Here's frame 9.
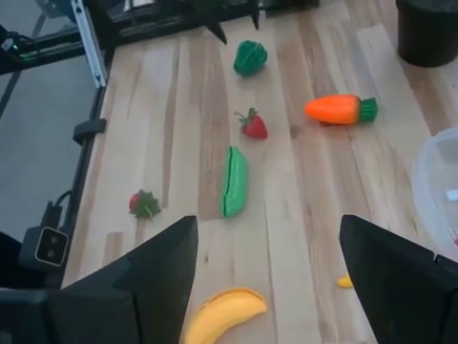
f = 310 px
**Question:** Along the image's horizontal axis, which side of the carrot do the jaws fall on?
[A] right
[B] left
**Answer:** [B]

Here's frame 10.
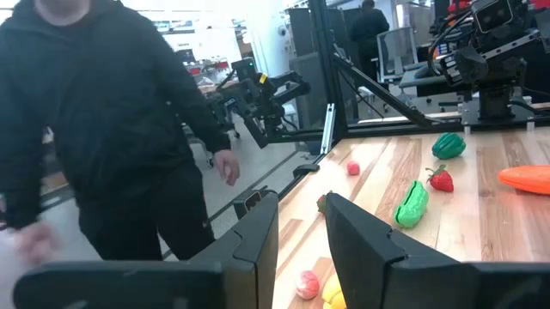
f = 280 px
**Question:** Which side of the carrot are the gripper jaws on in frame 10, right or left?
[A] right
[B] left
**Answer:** [B]

